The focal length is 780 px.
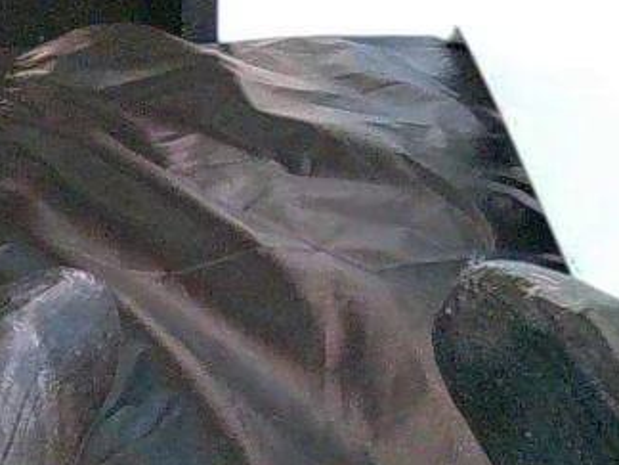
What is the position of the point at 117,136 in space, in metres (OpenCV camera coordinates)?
(-0.105, -0.052, 0.410)

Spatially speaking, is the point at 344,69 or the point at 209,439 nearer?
the point at 209,439

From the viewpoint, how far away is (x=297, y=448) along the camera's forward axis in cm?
21.0

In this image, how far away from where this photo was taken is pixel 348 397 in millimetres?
234

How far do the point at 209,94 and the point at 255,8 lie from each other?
0.262 m

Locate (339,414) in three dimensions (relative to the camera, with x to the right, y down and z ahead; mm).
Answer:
(8, 54, 226)

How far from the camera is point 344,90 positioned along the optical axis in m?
0.497

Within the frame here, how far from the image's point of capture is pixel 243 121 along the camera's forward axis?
17.14 inches

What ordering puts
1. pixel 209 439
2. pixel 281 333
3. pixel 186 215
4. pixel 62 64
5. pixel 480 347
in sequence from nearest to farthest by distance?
pixel 480 347
pixel 209 439
pixel 281 333
pixel 186 215
pixel 62 64

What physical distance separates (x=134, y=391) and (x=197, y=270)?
0.252ft

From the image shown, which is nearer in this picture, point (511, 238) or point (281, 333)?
point (281, 333)

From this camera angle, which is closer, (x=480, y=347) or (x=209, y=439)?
(x=480, y=347)

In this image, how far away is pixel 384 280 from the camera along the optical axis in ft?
0.991

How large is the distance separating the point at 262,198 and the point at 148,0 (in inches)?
18.58

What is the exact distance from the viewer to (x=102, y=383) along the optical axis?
0.097 metres

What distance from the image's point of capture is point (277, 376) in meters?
0.238

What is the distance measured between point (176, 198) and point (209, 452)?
0.552 ft

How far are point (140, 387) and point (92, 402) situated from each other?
13.7cm

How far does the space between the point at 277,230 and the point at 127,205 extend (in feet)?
0.227

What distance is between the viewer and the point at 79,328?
8.6 centimetres

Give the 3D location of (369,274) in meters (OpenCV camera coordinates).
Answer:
(0.023, 0.017, 0.305)

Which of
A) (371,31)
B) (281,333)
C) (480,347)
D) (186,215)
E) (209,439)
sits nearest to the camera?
(480,347)

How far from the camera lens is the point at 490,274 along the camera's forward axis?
0.098m
